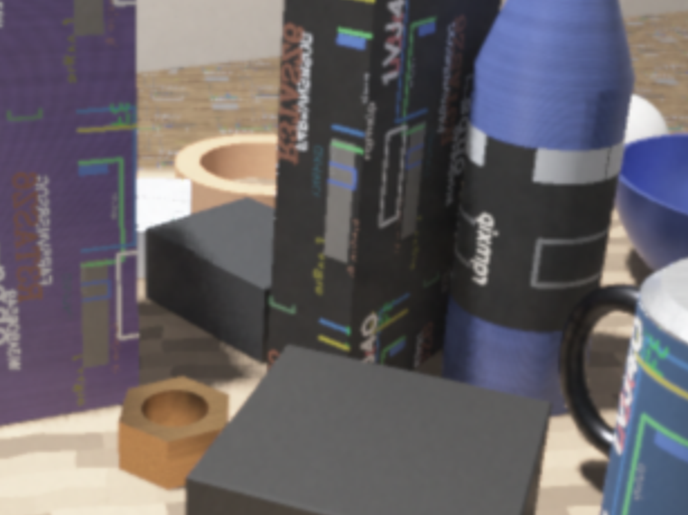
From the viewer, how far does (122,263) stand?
0.413 metres

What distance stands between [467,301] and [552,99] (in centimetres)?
9.2

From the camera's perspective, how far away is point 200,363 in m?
0.473

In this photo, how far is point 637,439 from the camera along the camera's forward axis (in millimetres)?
260

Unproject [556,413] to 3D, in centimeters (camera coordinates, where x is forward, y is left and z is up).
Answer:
(45.5, -8.6, -6.3)

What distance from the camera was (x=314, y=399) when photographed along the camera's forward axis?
348mm

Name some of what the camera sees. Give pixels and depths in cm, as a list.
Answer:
- nut [162,444]: 38.5 cm
- bottle [545,126]: 40.1 cm

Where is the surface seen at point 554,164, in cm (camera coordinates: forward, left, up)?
(40.6, -7.7, 3.4)

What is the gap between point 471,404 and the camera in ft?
1.157

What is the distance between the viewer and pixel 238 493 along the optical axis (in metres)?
0.304

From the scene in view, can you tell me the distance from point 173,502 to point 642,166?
13.47 inches

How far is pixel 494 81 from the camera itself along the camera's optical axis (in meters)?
0.407

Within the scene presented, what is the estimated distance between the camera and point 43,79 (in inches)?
14.63
